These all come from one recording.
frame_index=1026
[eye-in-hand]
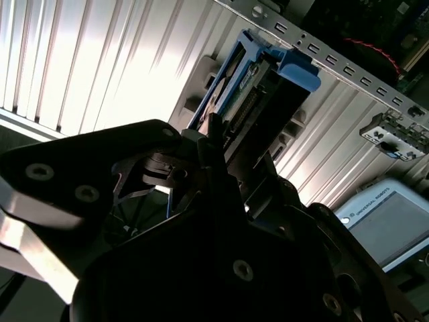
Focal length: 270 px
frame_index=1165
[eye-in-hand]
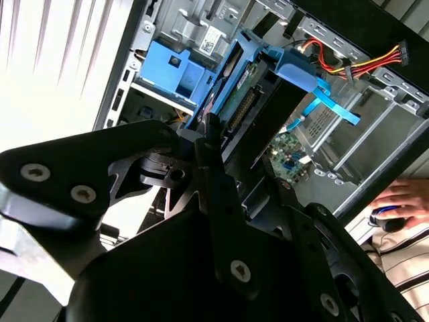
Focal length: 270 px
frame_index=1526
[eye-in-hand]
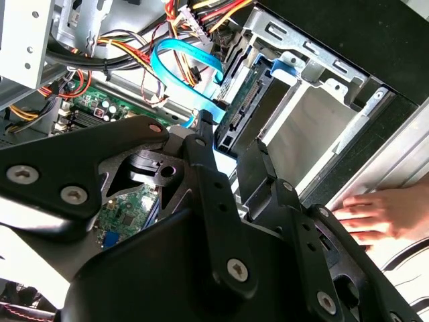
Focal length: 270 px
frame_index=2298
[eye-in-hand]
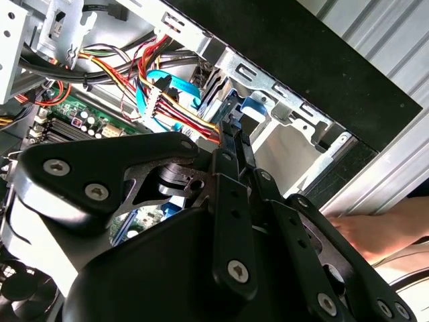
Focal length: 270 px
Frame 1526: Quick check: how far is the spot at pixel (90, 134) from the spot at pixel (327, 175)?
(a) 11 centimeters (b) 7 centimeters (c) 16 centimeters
c
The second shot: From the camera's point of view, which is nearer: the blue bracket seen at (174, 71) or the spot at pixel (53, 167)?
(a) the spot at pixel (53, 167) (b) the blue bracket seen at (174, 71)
a
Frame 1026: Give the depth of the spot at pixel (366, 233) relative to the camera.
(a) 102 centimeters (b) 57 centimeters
b
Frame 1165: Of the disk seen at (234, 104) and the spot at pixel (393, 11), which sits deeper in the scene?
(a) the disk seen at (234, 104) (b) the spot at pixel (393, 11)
b
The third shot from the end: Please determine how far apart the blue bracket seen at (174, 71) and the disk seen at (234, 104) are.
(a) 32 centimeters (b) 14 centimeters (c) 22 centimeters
b
